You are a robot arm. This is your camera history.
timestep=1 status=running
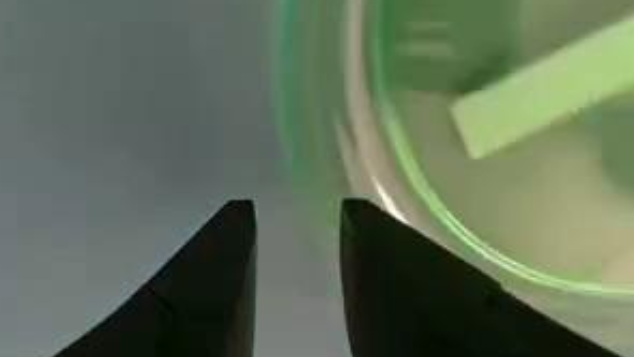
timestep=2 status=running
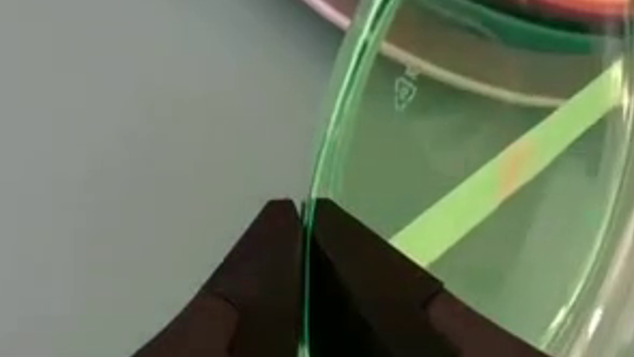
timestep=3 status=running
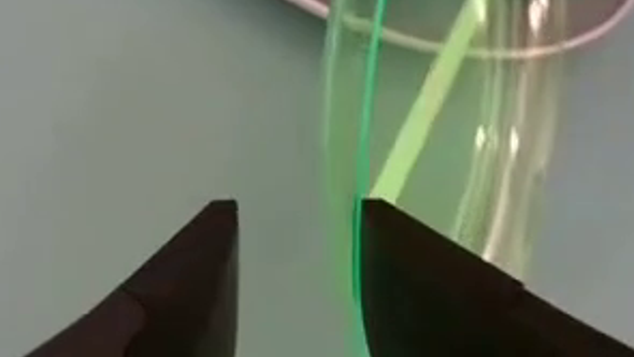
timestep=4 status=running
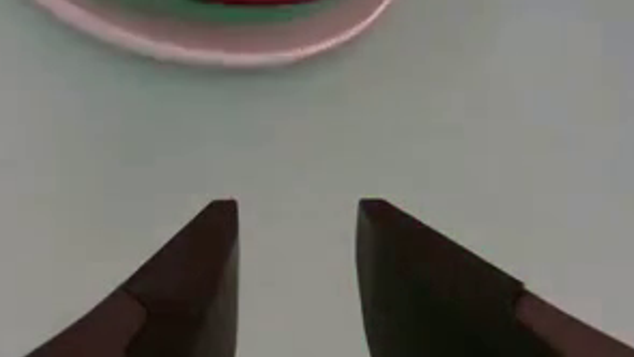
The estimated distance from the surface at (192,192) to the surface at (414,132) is 128 millimetres.
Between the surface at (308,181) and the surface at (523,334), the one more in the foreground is the surface at (523,334).
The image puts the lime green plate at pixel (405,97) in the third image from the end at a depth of 240 millimetres.
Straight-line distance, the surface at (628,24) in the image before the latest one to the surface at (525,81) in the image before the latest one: 81 millimetres.
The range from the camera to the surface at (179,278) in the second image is 195 millimetres.
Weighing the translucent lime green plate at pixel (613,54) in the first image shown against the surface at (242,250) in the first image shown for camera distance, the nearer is the surface at (242,250) in the first image shown.
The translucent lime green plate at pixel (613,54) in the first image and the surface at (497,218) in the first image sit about 36 millimetres from each other.
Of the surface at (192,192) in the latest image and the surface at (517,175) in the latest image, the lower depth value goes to the surface at (192,192) in the latest image.
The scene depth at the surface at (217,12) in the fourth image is 327 millimetres.
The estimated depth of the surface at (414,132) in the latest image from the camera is 376 millimetres.
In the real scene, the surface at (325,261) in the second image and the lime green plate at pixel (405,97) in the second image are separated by 162 millimetres, point to point.
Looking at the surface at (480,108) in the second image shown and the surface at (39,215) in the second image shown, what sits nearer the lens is the surface at (39,215) in the second image shown.
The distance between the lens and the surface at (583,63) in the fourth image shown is 452 millimetres.
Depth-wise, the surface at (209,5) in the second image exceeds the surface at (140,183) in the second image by 36 millimetres.
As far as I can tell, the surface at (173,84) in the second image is 220 millimetres from the camera.
